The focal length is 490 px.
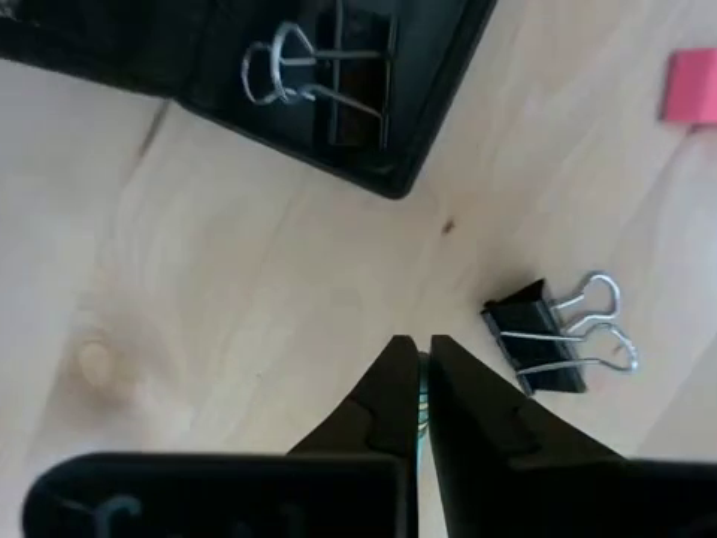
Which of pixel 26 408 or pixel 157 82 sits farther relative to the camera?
pixel 26 408

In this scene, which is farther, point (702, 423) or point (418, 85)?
point (702, 423)

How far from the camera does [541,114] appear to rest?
14.4 cm

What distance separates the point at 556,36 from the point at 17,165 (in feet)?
0.528

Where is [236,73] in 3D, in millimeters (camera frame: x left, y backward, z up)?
(33, -132, 53)

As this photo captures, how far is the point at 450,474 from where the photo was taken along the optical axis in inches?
2.82

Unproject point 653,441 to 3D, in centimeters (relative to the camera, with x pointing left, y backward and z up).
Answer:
(-10.9, -17.6, -6.4)

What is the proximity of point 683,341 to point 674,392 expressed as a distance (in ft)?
0.065

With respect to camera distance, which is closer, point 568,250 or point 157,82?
point 157,82

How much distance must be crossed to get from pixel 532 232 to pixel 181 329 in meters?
0.116

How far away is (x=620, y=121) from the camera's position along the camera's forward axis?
146mm

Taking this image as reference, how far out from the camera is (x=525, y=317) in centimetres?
15.5

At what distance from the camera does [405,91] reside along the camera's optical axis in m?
0.136

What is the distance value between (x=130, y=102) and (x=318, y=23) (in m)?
0.058

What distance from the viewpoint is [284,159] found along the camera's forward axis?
5.66 inches

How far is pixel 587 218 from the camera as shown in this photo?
153 mm

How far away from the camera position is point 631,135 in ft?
0.482

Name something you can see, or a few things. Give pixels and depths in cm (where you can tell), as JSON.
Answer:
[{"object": "binder clip", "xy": [320, 75], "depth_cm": 13.4}, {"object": "thin green strip", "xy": [421, 408]}]
